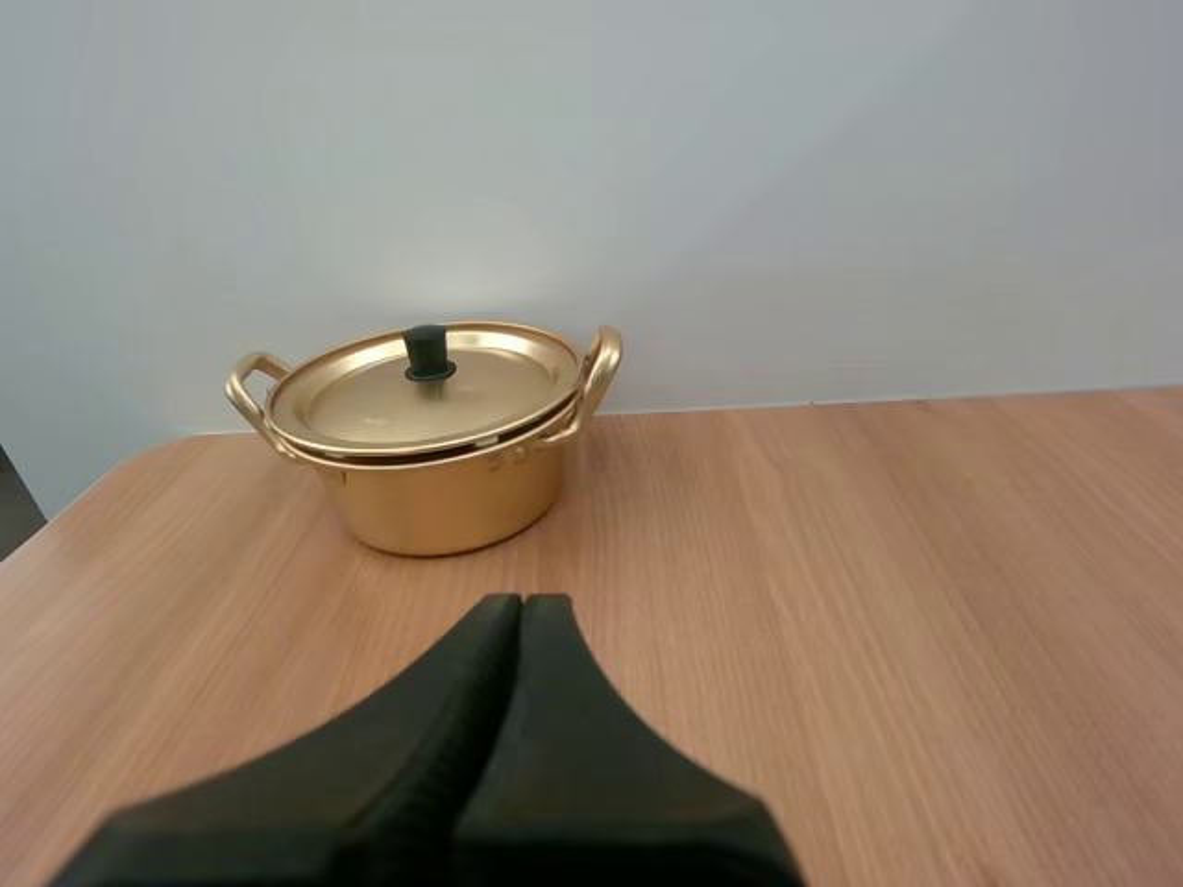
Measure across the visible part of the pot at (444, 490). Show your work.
Physical size ≈ 11.8 cm
Opposite edges: (417, 328), (454, 552)
Apparent size = √((454 − 417)² + (552 − 328)²) = 227 px
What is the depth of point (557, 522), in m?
0.39
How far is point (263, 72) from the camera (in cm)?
39.8
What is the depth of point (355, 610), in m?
0.34
